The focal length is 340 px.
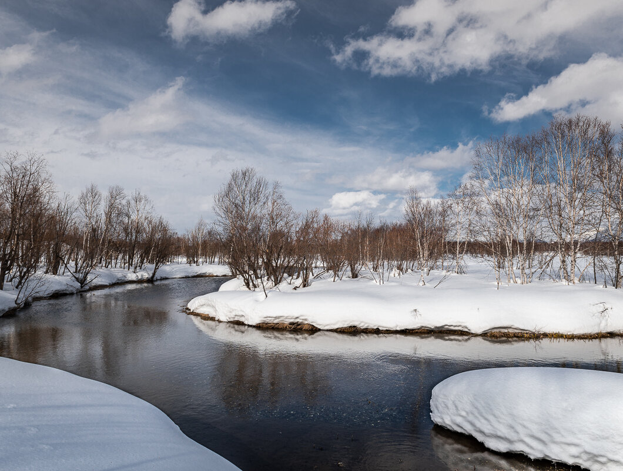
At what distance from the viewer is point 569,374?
6.54 metres

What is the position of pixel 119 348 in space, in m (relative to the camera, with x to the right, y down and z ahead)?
(-7.67, 4.51, 13.55)

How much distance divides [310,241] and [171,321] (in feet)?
37.0

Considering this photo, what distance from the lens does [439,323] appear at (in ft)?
52.5

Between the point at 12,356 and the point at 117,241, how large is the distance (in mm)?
41007

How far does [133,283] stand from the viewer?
3966 centimetres

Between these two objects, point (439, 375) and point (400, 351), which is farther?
point (400, 351)

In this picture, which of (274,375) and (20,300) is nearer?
(274,375)

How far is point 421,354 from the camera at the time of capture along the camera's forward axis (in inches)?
506

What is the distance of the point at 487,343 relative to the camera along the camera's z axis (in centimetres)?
1446

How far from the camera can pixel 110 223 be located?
4494 centimetres

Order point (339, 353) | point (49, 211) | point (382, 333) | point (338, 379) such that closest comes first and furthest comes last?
point (338, 379)
point (339, 353)
point (382, 333)
point (49, 211)

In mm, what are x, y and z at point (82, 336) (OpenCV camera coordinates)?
(-10379, 4556, 15383)

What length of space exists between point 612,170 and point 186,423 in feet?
80.0

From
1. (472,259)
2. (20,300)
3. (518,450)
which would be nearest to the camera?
(518,450)

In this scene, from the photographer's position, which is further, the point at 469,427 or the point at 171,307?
the point at 171,307

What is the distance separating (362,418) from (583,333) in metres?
12.9

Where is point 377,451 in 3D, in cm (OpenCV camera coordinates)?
(127, 417, 657)

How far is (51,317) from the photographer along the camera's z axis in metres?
19.3

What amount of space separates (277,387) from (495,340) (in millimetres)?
10465

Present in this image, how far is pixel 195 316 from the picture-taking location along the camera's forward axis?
799 inches

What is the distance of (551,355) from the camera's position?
12.5 meters

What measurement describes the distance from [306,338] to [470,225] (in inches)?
816
